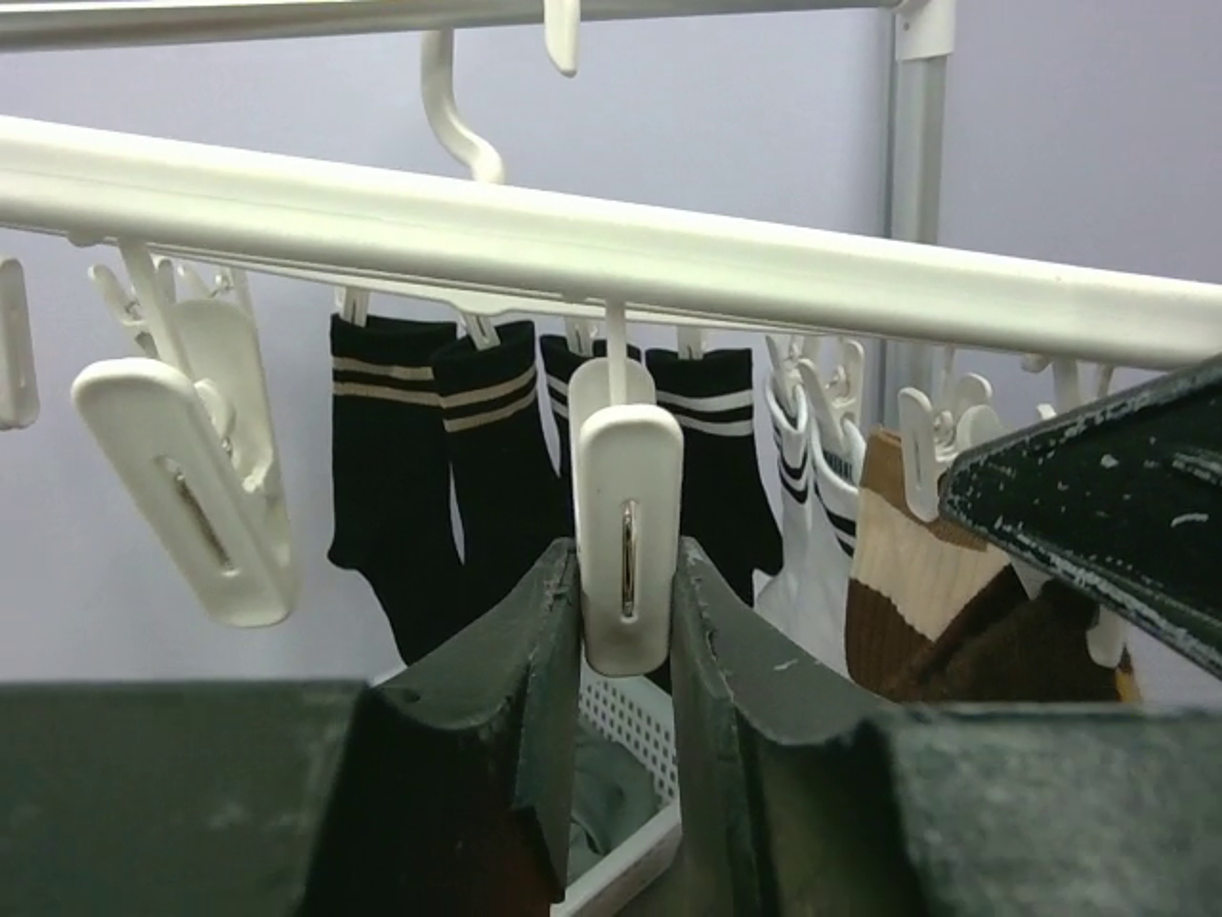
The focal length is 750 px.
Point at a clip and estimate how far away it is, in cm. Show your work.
Pixel: (629, 480)
Endpoints: (573, 490), (680, 490)
Apparent span = 680 − 573 = 107 px
Actual span ≈ 1.7 cm
Depth = focal length × actual span / apparent span = 750 × 1.7 / 107 = 11.9 cm
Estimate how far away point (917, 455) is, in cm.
26.2
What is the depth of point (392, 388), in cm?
47.0
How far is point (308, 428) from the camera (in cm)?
57.5
